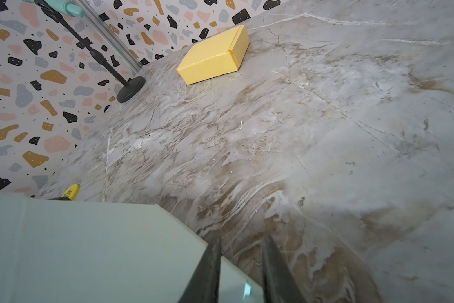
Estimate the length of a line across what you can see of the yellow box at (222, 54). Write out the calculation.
Physical size ≈ 17.4 cm
Opposite edges: (178, 73), (249, 43)
Apparent size = √((249 − 178)² + (73 − 43)²) = 77 px
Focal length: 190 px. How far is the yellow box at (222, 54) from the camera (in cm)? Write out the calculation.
Distance = focal length × physical size ÷ apparent size = 190 × 17.4 ÷ 77 = 42.9 cm
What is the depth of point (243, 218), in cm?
20.0
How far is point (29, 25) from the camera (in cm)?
58.6
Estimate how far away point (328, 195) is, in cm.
17.5
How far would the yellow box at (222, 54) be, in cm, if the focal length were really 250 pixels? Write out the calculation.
Distance = focal length × physical size ÷ apparent size = 250 × 17.4 ÷ 77 = 56.5 cm
